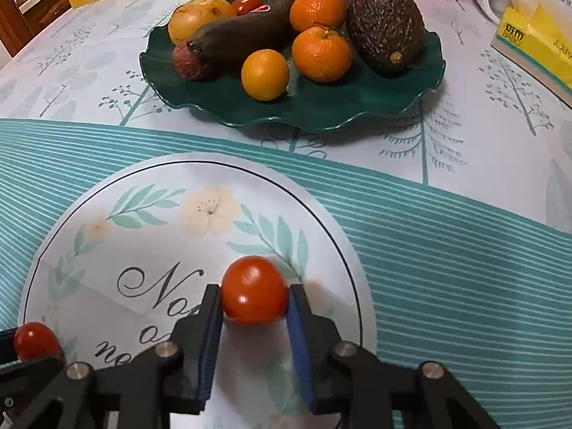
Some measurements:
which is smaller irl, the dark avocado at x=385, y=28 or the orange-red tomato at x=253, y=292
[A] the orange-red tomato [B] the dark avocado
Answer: A
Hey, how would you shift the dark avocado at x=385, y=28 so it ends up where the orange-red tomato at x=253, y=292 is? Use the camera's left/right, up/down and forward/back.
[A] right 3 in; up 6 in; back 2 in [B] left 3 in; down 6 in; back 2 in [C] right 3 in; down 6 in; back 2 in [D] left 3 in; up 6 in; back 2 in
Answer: B
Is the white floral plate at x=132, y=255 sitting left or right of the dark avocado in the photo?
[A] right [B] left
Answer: B
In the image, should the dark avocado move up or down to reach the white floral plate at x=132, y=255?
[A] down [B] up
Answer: A
